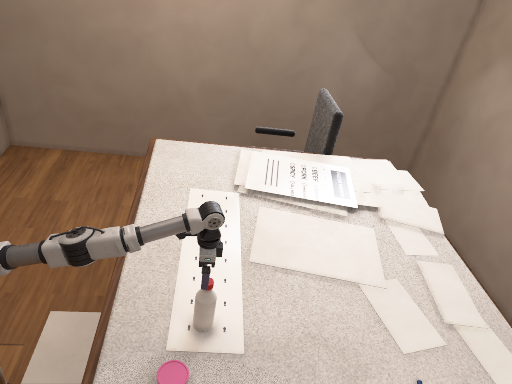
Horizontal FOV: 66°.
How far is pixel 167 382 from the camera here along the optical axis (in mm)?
1147

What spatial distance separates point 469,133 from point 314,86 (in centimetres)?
132.4

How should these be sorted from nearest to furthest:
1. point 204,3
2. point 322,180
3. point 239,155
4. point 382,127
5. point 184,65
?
point 322,180 → point 239,155 → point 204,3 → point 184,65 → point 382,127

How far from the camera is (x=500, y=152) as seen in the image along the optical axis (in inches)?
113.28

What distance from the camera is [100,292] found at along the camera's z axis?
2.36 metres

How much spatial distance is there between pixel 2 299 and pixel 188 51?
7.156ft

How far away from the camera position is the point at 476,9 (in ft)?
10.58

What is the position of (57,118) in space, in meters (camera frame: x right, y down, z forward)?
(-1.715, -0.635, 3.429)

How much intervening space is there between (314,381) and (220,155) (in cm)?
147.8

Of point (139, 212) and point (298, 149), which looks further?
point (298, 149)

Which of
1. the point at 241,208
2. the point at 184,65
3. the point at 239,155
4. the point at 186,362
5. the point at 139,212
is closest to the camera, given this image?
the point at 186,362

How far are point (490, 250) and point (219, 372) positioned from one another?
2.46 m

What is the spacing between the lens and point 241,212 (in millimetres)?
1990

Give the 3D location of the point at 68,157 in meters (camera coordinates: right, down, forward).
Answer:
(-1.654, -0.304, 3.503)

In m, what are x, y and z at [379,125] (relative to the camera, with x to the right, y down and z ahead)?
(1.165, -0.628, 3.746)

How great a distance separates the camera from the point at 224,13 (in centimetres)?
307.3

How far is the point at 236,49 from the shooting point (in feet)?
10.61

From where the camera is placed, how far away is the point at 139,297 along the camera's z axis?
1.46 m

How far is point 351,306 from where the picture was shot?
1587 mm

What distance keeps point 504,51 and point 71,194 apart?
11.240ft

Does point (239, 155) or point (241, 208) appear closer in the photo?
point (241, 208)

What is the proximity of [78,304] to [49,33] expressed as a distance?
6.863 feet
